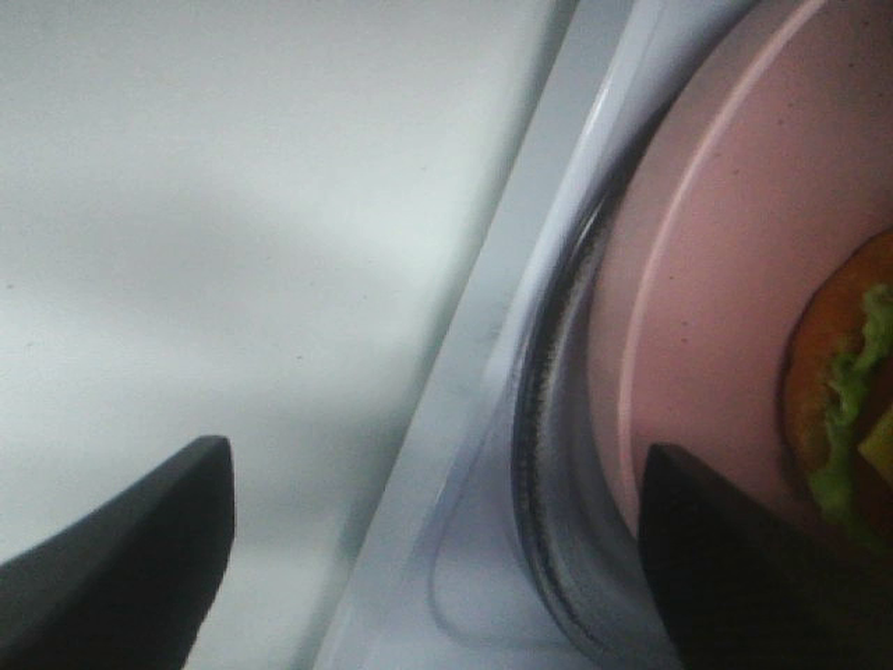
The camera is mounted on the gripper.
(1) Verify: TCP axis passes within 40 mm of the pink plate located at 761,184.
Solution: No
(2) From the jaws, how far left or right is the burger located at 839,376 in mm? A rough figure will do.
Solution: Right 109 mm
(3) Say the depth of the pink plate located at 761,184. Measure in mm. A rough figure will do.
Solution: 190 mm
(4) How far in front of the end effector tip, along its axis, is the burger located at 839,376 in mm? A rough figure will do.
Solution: 71 mm
